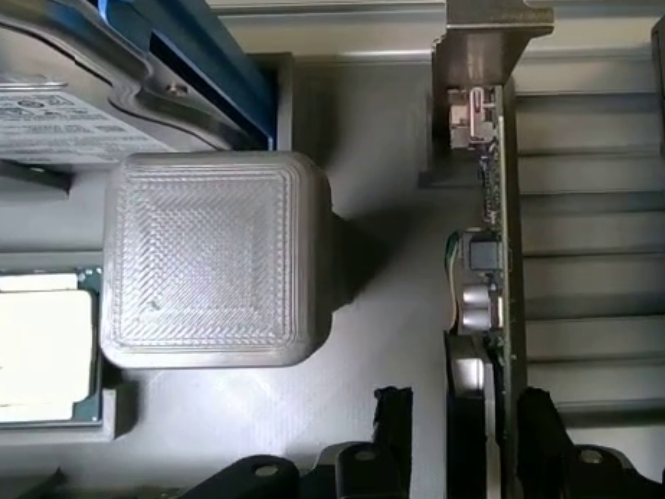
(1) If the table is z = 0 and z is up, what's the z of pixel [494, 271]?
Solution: ~75 millimetres
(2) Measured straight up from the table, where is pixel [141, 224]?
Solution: ~141 millimetres
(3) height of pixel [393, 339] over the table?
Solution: ~0 millimetres
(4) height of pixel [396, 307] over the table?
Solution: ~0 millimetres
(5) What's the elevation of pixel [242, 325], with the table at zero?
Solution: ~142 millimetres
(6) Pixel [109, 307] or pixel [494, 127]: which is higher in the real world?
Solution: pixel [109, 307]
